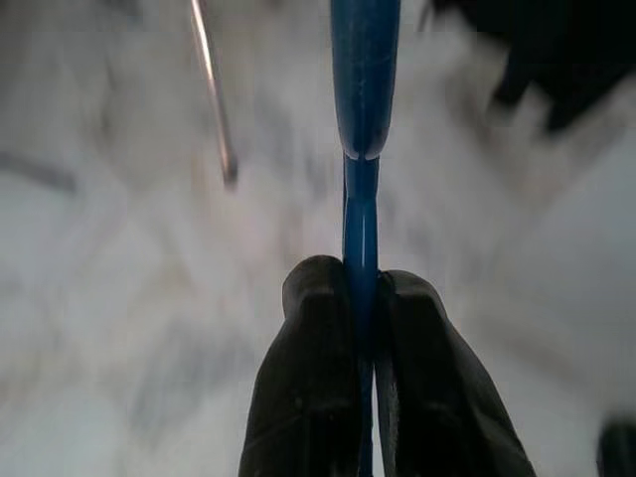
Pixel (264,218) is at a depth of 799 mm.
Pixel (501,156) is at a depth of 784 mm.
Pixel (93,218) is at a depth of 861 mm.
